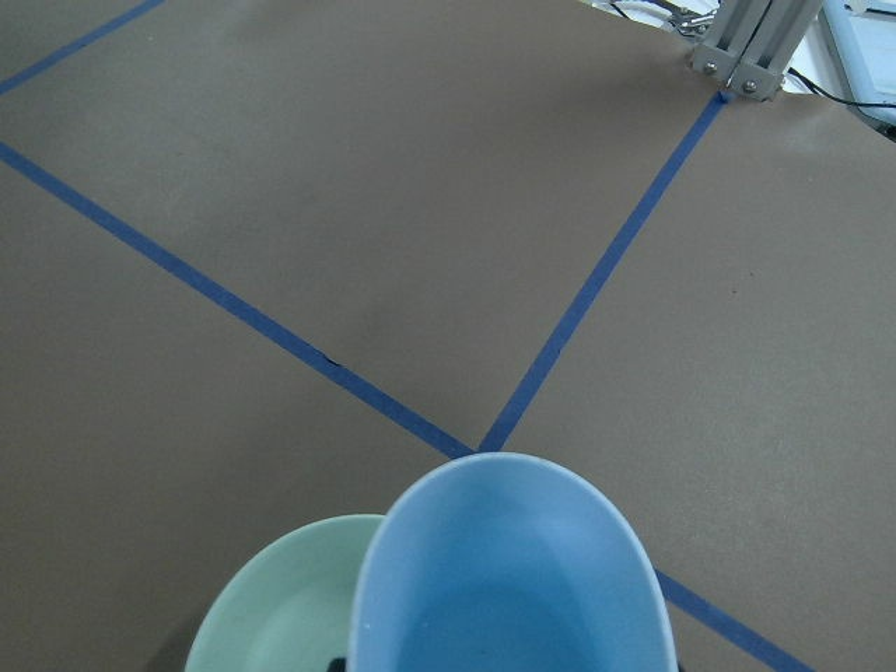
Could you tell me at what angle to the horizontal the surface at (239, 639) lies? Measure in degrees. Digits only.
72
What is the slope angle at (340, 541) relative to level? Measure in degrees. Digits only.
68
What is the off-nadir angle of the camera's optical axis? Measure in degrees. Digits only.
32
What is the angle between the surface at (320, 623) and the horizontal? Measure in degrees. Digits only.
10
